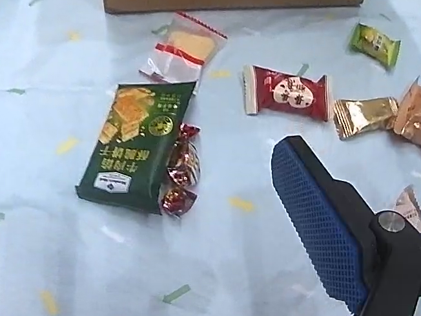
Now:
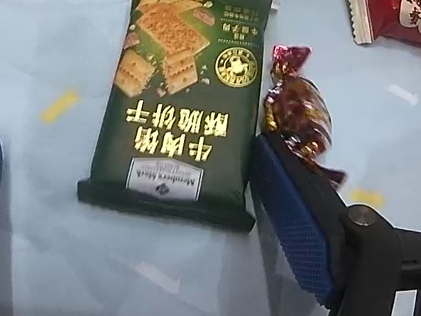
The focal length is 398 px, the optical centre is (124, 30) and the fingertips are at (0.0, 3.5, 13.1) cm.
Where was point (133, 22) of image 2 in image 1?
[112, 107]
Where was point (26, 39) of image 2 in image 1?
[49, 111]
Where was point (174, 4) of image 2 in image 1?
[134, 95]
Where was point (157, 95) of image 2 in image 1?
[116, 142]
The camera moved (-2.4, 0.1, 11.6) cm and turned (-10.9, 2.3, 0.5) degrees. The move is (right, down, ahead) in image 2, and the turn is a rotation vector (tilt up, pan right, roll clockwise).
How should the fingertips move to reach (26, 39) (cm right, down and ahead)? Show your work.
Match in image 1: (49, 111)
Lens distortion: small
Without the rotation = (49, 111) rotated by (10.9, -2.3, -0.5) degrees = (34, 35)
Shift in x = 34 - 26 = 8 px, too small to triangulate
Depth ≈ 14.4 cm
Right of the camera = (x - centre x) × depth / focal length = (26 - 124) × 14.4 / 398 = -3.5 cm
Down from the camera = (y - centre y) × depth / focal length = (39 - 30) × 14.4 / 398 = 0.3 cm
From the fingertips = (right, down, depth) - fingertips = (-3.5, 0.3, 14.4) - (0.0, 3.5, 13.1) = (-3.5, -3.2, 1.3) cm
Between the fingers? no
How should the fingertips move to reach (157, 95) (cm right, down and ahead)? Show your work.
Match in image 1: (116, 142)
Lens distortion: small
Without the rotation = (116, 142) rotated by (10.9, -2.3, -0.5) degrees = (101, 64)
Shift in x = 101 - 157 = -56 px
Pixels from centre = 101 - 124 = -23 px
Depth = (focal length × move right - pixels from centre × move ahead) / shift = (398 × (-2.4) - (-23) × 11.6) / (-56) = (-955.2 - (-266.8)) / (-56) = -688.4 / (-56) = 12.3 cm
Right of the camera = (x - centre x) × depth / focal length = (157 - 124) × 12.3 / 398 = 1.0 cm
Down from the camera = (y - centre y) × depth / focal length = (95 - 30) × 12.3 / 398 = 2.0 cm
From the fingertips = (right, down, depth) - fingertips = (1.0, 2.0, 12.3) - (0.0, 3.5, 13.1) = (1.0, -1.5, -0.8) cm
Between the fingers? maybe
